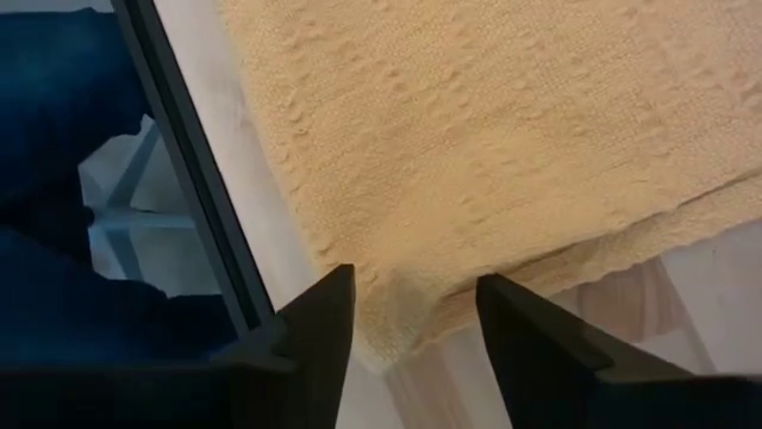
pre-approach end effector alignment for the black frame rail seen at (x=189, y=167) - Left 0.10 m, up 0.02 m
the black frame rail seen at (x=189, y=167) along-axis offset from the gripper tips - 0.07 m
